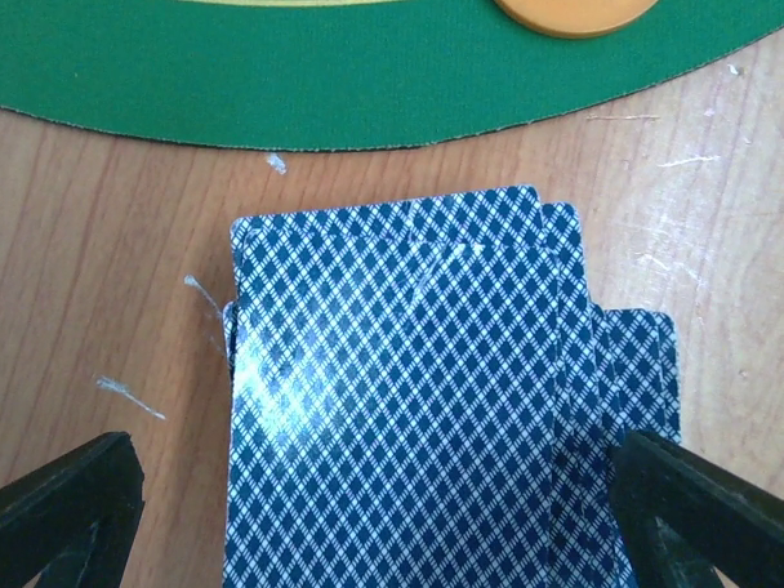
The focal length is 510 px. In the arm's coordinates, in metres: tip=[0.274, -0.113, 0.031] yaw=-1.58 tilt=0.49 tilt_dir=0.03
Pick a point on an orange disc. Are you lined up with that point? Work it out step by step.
Orange disc: pixel (558, 1)
Spot straight below the gripper: (374, 464)
Gap right in the image ≈ 0.043 m
Gap up in the image ≈ 0.100 m
Image right, in the arm's axes = (cos(yaw), sin(yaw)) = (cos(-1.58), sin(-1.58)) = (-0.009, -1.000)
Image up, in the arm's axes = (-sin(yaw), cos(yaw)) = (1.000, -0.009)
Move = gap right × image right + gap up × image up = 0.043 × (-0.009, -1.000) + 0.100 × (1.000, -0.009) = (0.100, -0.044) m
Goal = tip + move = (0.274, -0.113) + (0.100, -0.044) = (0.374, -0.157) m
Distance to move = √(0.100² + (-0.044)²) = 0.109 m
Lined up (within 0.02 m)? 0.109 ≥ 0.02, so no
